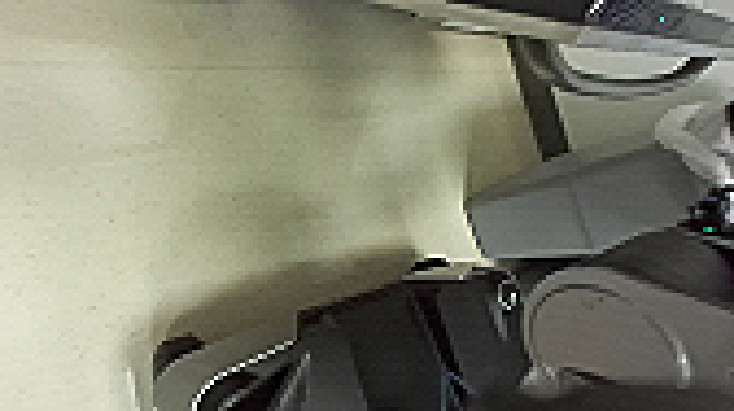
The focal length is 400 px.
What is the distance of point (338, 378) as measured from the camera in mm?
559

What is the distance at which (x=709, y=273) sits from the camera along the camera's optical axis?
0.29m

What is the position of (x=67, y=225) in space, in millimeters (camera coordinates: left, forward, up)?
(487, 646, -33)

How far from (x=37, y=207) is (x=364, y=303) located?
54.8 cm

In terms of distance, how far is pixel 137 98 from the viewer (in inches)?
29.19

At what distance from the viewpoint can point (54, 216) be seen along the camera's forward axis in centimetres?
63.9

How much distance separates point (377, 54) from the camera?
3.662 ft

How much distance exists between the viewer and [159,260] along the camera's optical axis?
2.314 ft

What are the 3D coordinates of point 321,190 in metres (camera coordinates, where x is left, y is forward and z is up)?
(0.106, 0.923, 0.034)

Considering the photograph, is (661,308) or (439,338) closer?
(661,308)

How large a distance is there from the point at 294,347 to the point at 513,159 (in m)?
1.11

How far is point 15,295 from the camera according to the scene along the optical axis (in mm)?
596

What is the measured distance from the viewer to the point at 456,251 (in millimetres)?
1143

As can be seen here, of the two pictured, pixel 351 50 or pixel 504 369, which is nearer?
pixel 504 369

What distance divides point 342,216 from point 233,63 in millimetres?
416

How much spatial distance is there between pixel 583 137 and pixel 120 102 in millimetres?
1341

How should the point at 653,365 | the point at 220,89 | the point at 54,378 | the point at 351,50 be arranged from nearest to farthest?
1. the point at 653,365
2. the point at 54,378
3. the point at 220,89
4. the point at 351,50

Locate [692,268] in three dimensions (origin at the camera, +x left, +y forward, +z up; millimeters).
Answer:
(-240, 292, -47)

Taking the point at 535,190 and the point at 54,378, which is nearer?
the point at 54,378

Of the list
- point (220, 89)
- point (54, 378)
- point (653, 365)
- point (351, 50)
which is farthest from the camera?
point (351, 50)

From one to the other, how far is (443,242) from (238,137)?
2.024 feet

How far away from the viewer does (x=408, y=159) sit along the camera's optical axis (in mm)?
1104

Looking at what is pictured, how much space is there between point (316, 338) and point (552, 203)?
27.67 inches
